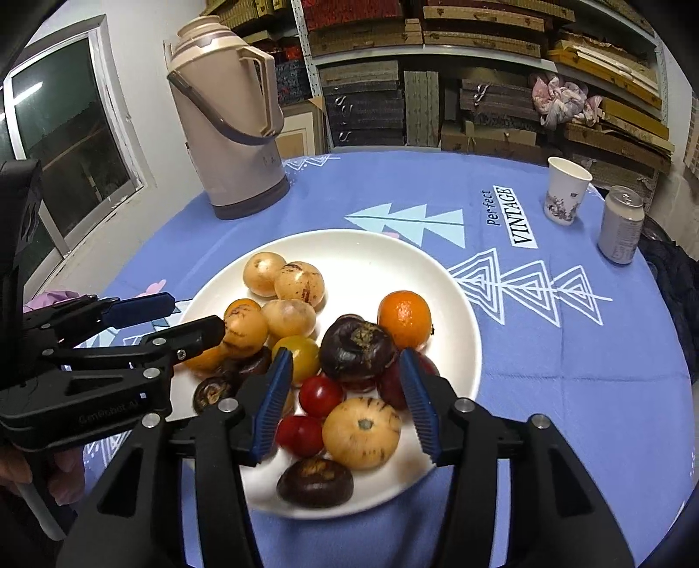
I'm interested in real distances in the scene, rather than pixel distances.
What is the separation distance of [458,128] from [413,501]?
1.502 meters

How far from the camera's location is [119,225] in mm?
942

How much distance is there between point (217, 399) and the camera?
0.169 meters

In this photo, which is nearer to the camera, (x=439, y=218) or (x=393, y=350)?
(x=393, y=350)

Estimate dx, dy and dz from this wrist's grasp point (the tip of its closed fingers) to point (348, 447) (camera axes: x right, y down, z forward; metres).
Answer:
(0.001, 0.051, 0.000)

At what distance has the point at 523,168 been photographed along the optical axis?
419 millimetres

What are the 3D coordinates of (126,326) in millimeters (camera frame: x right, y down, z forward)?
(-152, 27, 140)

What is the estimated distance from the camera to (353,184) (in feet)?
1.446

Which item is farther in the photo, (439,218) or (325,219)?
(325,219)

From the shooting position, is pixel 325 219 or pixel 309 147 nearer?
pixel 325 219

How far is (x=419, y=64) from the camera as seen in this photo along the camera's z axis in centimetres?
88.8

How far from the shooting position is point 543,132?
0.817m

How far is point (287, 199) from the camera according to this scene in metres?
0.447

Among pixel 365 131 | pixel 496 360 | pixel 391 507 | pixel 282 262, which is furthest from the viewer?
pixel 365 131

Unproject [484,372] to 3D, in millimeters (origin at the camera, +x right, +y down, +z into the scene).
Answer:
(108, 66, 181)

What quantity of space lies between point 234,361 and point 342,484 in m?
0.117

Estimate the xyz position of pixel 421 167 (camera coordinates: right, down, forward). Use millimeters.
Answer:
(144, -227, 456)

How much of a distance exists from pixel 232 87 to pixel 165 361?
405 mm

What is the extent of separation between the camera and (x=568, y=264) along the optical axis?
0.235 metres

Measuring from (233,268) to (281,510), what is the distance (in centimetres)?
23.1

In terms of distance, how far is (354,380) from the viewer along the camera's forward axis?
0.497 feet

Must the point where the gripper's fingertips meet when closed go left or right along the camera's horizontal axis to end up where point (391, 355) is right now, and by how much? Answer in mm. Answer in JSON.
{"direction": "right", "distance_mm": 27}

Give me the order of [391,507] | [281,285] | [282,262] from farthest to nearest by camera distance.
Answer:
[282,262] > [281,285] > [391,507]

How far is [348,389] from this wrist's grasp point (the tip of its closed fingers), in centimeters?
5.3

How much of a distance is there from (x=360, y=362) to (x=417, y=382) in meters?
0.063

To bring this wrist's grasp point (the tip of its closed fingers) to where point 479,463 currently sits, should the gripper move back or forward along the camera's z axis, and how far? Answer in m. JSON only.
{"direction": "back", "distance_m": 0.081}

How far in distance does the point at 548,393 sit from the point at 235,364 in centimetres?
24.3
